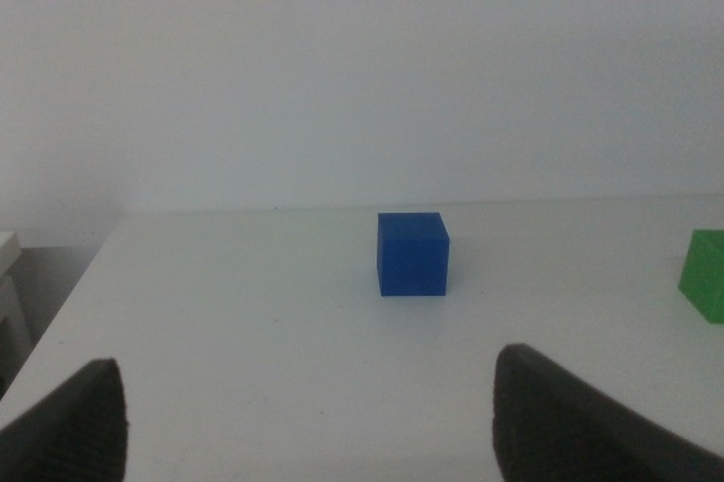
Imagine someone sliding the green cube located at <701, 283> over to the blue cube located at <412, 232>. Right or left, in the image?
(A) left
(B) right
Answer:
A
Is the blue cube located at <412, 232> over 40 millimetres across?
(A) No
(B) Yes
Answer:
B
